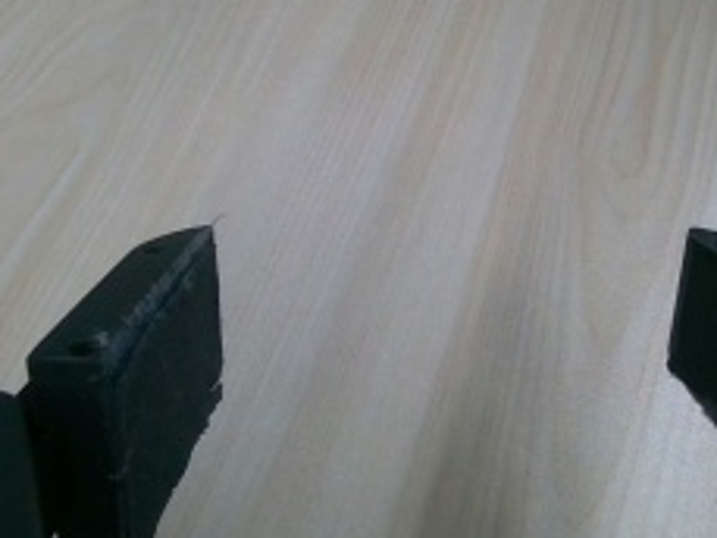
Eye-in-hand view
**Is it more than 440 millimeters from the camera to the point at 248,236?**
no

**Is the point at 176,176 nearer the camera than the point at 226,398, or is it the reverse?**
the point at 226,398

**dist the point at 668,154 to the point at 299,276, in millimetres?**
110 millimeters

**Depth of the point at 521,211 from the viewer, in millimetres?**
185 millimeters

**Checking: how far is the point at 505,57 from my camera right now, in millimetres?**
210 millimeters

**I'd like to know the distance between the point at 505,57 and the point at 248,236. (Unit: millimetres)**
98 millimeters

